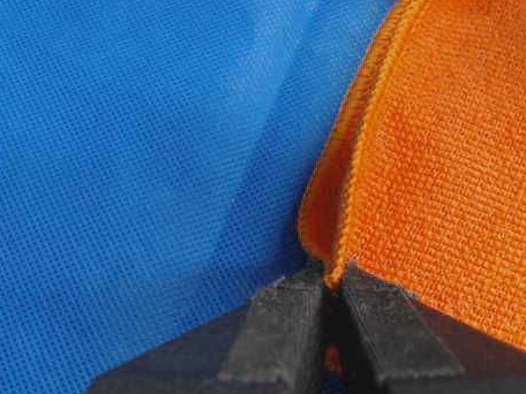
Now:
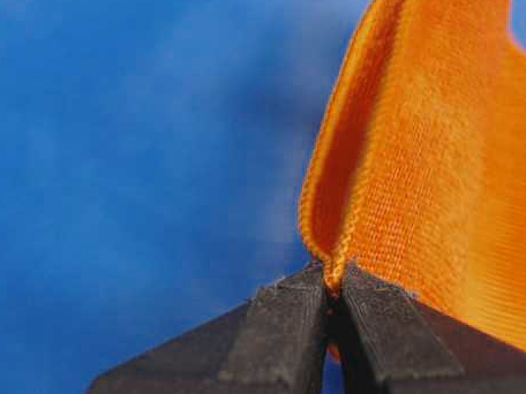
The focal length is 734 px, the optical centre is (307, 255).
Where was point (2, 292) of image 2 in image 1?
out of view
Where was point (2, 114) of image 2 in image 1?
out of view
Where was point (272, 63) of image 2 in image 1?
out of view
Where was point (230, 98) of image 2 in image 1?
out of view
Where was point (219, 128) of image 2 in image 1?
out of view
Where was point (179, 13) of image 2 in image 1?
out of view
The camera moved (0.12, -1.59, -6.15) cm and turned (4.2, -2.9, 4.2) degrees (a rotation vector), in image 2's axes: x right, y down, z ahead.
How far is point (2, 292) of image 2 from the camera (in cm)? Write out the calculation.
Same point in image 1: out of view, so can't triangulate
Depth ≈ 25.5 cm
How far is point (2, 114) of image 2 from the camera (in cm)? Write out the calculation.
Same point in image 1: out of view, so can't triangulate
Depth ≈ 28.9 cm
